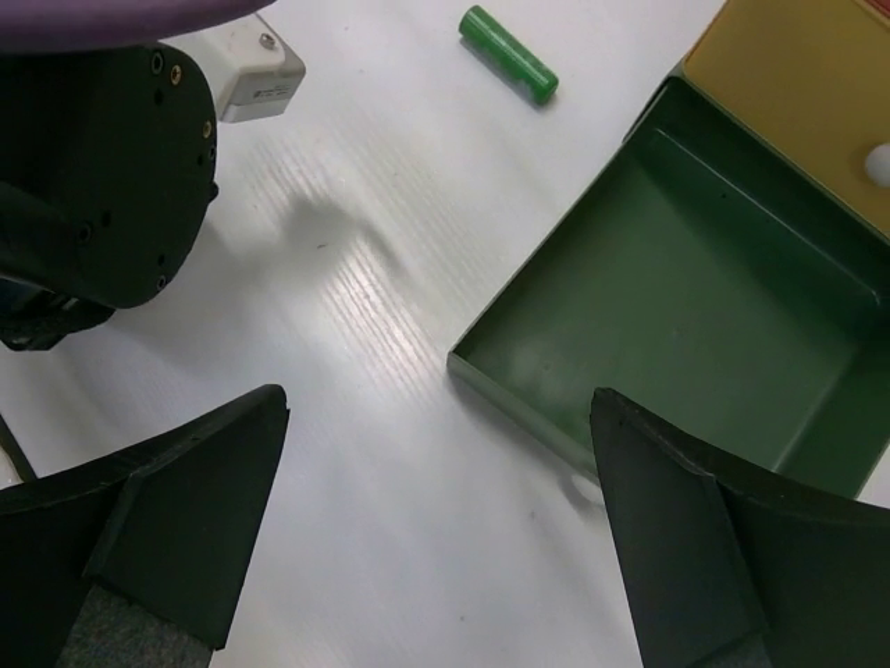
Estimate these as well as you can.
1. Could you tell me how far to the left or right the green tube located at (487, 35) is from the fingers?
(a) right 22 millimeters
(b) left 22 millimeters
a
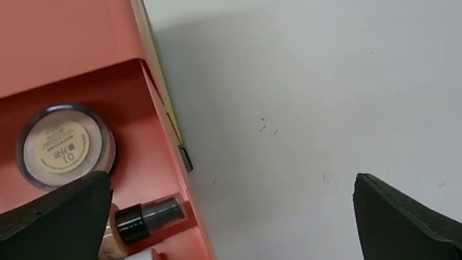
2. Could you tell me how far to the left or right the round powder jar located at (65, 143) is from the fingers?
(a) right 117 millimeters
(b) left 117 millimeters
b
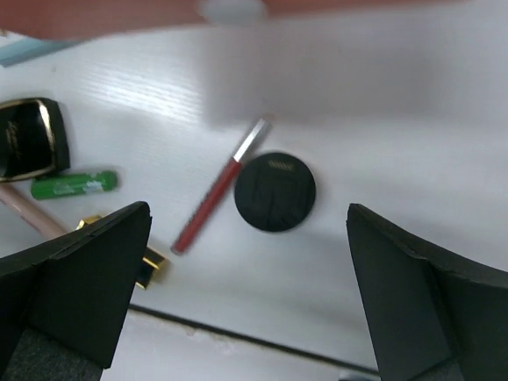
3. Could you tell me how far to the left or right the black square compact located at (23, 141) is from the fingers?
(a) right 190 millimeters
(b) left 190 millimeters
b
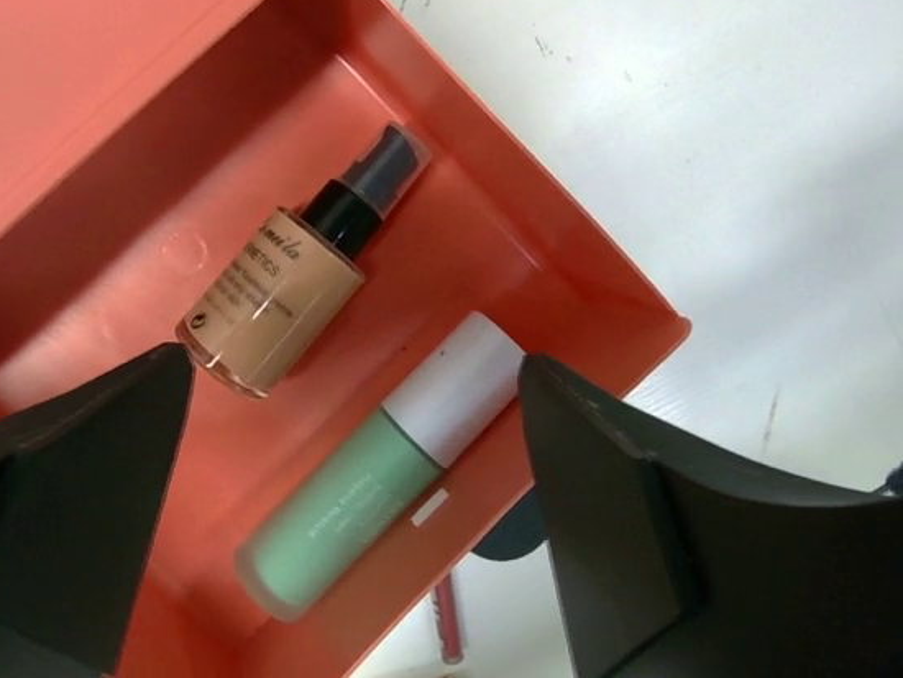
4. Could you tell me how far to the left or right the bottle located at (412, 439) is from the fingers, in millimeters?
right 17 millimeters
